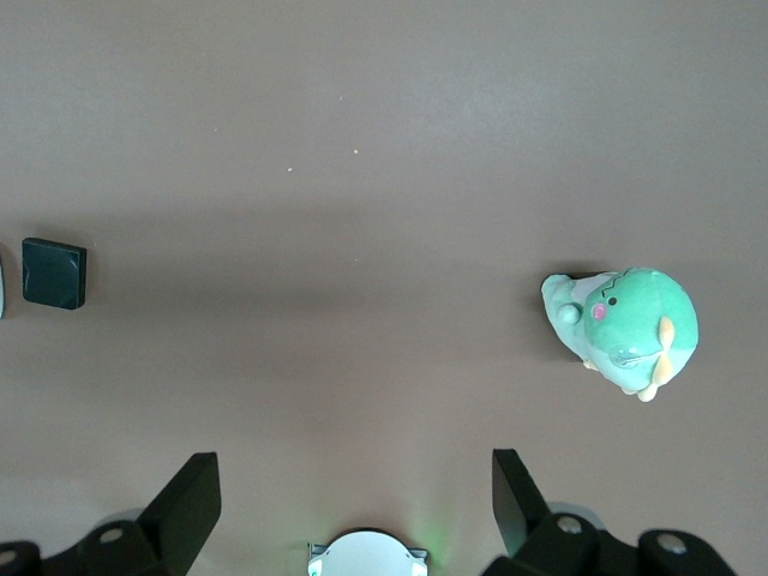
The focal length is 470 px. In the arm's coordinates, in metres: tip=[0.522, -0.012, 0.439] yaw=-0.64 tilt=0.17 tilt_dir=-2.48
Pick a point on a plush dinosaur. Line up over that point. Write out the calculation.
Plush dinosaur: at (630, 324)
Going straight down, the gripper lands at: (389, 241)
Offset right in the image ≈ 0.232 m
Offset up in the image ≈ -0.052 m
Image right, in the arm's axes = (cos(yaw), sin(yaw)) = (cos(-0.64), sin(-0.64)) = (0.802, -0.597)
Image up, in the arm's axes = (-sin(yaw), cos(yaw)) = (0.597, 0.802)
Move = offset right × image right + offset up × image up = 0.232 × (0.802, -0.597) + (-0.052) × (0.597, 0.802) = (0.155, -0.180) m
Target = tip + move = (0.522, -0.012) + (0.155, -0.180) = (0.677, -0.192) m
Length of the move = √(0.155² + (-0.180)²) = 0.238 m
Lined up before moving (within 0.02 m)? 0.238 ≥ 0.02, so no
